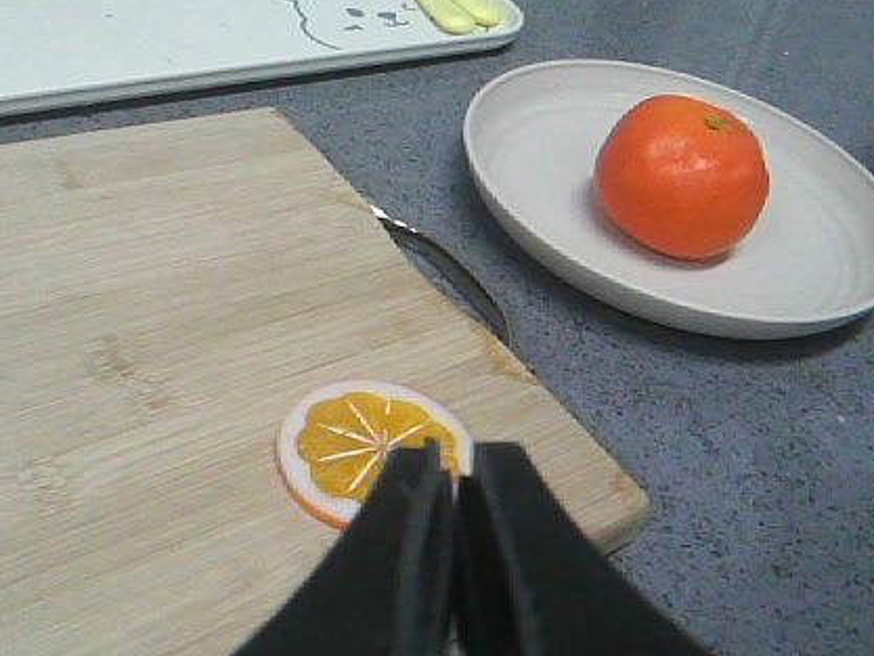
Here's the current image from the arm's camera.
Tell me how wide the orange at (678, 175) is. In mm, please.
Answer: around 69 millimetres
